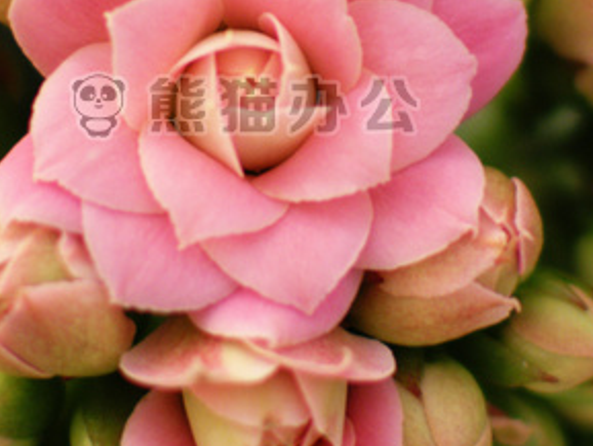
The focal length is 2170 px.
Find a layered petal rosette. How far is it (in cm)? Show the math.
Position in the image: (257, 105)
Opposite edges: (3, 163), (516, 64)
Size in the image = √((516 − 3)² + (163 − 64)²) = 522 px
Real size ≈ 1.4 cm
Depth = focal length × real size / size in the image = 2170 × 1.4 / 522 = 5.8 cm
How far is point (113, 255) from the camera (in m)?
0.06
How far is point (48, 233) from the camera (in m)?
0.06
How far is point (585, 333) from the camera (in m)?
0.06
